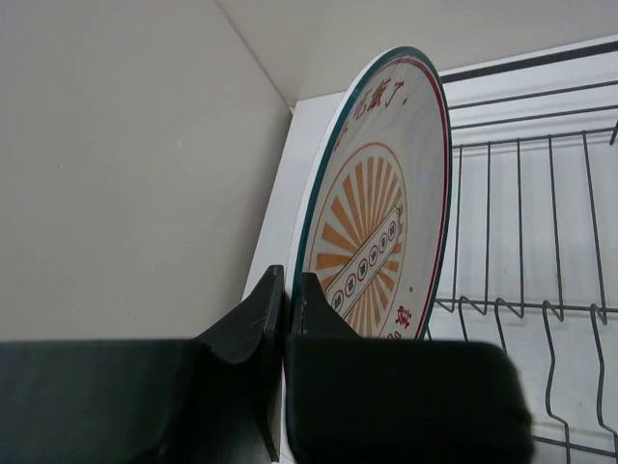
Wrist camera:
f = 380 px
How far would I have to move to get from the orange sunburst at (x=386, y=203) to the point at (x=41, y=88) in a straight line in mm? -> 320
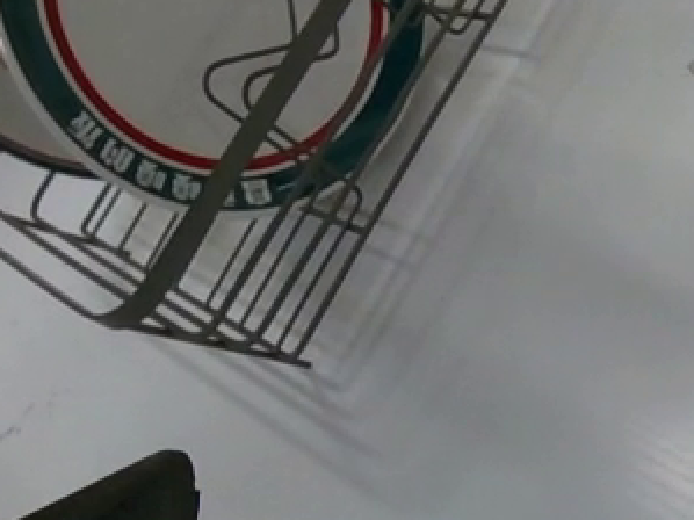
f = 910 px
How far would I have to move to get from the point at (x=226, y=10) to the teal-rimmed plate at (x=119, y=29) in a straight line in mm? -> 44
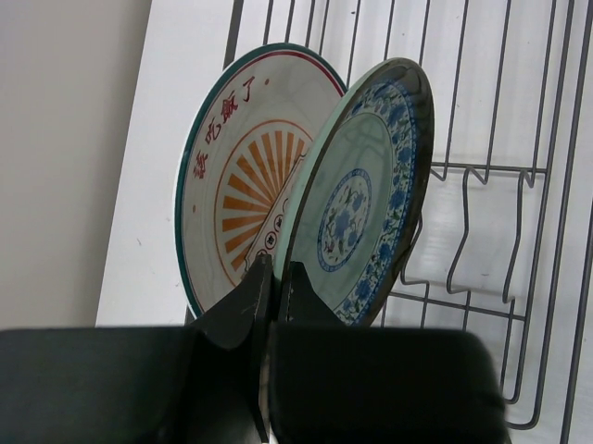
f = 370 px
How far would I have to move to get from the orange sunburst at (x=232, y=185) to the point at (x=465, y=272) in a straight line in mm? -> 209
